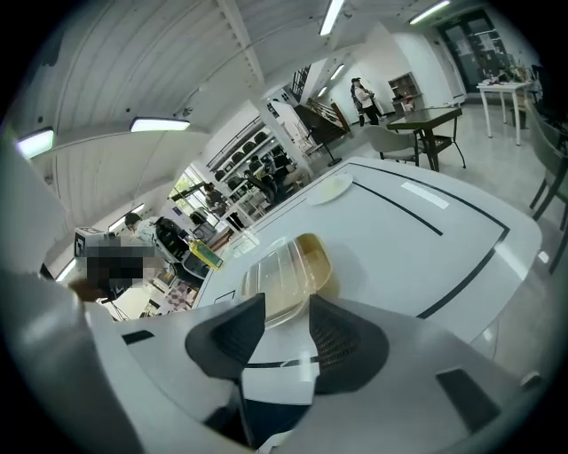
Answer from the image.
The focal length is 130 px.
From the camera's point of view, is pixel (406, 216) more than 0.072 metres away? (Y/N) Y.
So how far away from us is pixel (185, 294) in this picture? Roughly 1.557 metres.
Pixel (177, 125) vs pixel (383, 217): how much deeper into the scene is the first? Roughly 1.395 metres.
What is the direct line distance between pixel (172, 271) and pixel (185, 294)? Roughly 0.641 metres.
